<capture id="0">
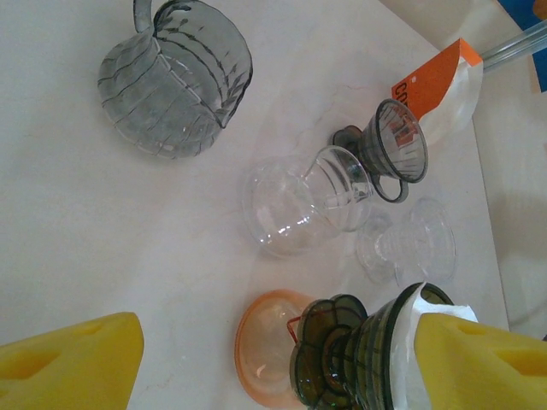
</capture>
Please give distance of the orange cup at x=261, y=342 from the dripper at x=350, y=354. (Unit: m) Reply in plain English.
From the orange cup at x=261, y=342 to the dripper at x=350, y=354 it is 0.124 m.
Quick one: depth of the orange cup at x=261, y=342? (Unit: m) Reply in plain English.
In camera coordinates, the orange cup at x=261, y=342 has a depth of 0.319 m.
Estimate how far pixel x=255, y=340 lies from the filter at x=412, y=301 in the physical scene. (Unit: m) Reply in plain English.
In the real scene, the filter at x=412, y=301 and pixel x=255, y=340 are separated by 0.179 m, point to point.
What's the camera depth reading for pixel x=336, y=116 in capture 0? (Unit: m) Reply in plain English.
The estimated depth of pixel x=336, y=116 in capture 0 from the camera is 0.467 m.
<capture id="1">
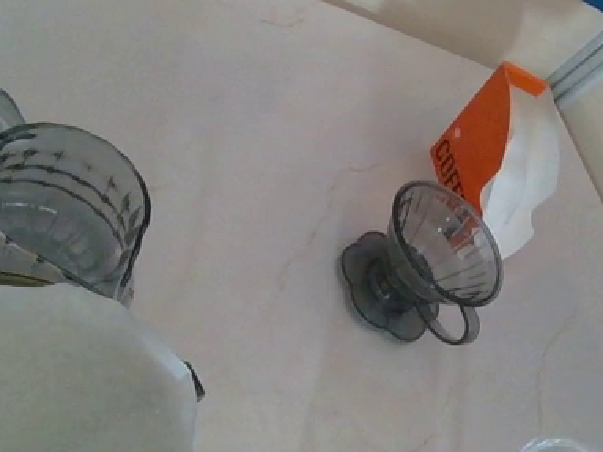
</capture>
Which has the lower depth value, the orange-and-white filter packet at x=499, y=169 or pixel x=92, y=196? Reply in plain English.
Out of the orange-and-white filter packet at x=499, y=169 and pixel x=92, y=196, closest to the camera is pixel x=92, y=196.
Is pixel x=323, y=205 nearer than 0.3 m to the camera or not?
Nope
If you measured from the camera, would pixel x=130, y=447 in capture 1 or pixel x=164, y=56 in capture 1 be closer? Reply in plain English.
Of pixel x=164, y=56 in capture 1 and pixel x=130, y=447 in capture 1, the one nearer the lens is pixel x=130, y=447 in capture 1.
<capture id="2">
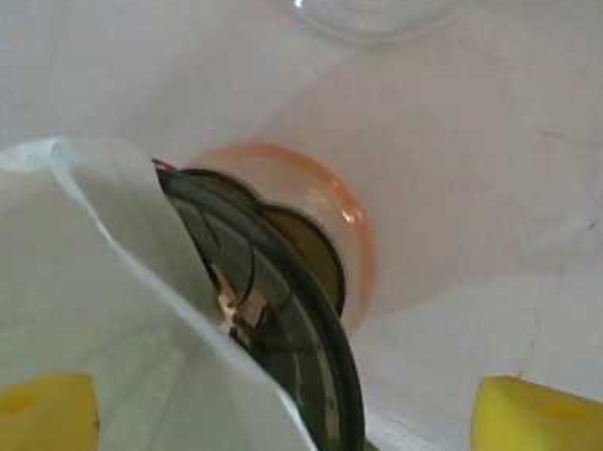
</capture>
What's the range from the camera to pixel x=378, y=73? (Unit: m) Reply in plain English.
Along the camera's viewing axis, pixel x=378, y=73 is 0.271 m out.
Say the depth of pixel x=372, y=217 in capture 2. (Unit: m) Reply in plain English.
Pixel x=372, y=217 in capture 2 has a depth from the camera of 0.281 m.
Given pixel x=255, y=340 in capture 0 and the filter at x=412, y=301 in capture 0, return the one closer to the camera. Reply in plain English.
Measured from the camera, the closer of pixel x=255, y=340 in capture 0 and the filter at x=412, y=301 in capture 0 is the filter at x=412, y=301 in capture 0.
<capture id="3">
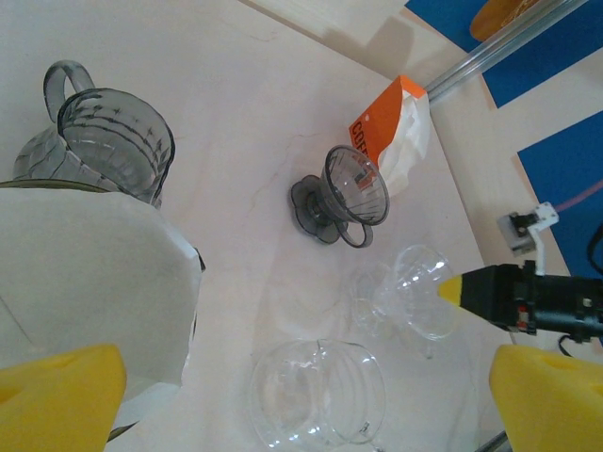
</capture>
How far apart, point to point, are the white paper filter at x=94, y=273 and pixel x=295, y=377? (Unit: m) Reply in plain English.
Measured in 3D, the distance from the white paper filter at x=94, y=273 to pixel x=295, y=377 is 0.263 m.
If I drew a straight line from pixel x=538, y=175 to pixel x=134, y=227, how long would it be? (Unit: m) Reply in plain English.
Pixel x=538, y=175 and pixel x=134, y=227 sit about 0.812 m from each other.
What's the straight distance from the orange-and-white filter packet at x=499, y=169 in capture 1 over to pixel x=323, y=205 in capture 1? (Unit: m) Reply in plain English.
Straight-line distance, the orange-and-white filter packet at x=499, y=169 in capture 1 to pixel x=323, y=205 in capture 1: 0.161 m.
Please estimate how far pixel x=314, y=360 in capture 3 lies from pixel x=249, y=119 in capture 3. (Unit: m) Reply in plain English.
The distance of pixel x=314, y=360 in capture 3 from pixel x=249, y=119 in capture 3 is about 0.306 m.
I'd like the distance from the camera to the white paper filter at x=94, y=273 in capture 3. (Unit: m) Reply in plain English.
The depth of the white paper filter at x=94, y=273 in capture 3 is 0.170 m.
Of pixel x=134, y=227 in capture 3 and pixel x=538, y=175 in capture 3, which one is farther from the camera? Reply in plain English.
Of pixel x=538, y=175 in capture 3 and pixel x=134, y=227 in capture 3, the more remote from the camera is pixel x=538, y=175 in capture 3.
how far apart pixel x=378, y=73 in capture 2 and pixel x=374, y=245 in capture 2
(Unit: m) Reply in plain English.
Measured point to point, pixel x=378, y=73 in capture 2 and pixel x=374, y=245 in capture 2 are 0.076 m apart.
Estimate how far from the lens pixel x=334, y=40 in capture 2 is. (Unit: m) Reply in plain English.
The distance from the camera to pixel x=334, y=40 in capture 2 is 0.272 m.
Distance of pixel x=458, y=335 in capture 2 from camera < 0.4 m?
Yep
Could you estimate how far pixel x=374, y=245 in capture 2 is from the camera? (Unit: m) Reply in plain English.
Pixel x=374, y=245 in capture 2 has a depth from the camera of 0.282 m.
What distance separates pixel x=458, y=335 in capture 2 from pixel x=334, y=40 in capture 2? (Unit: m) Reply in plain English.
A straight line from pixel x=458, y=335 in capture 2 to pixel x=334, y=40 in capture 2 would be 0.141 m long.
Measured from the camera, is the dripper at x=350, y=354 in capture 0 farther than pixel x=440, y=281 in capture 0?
Nope
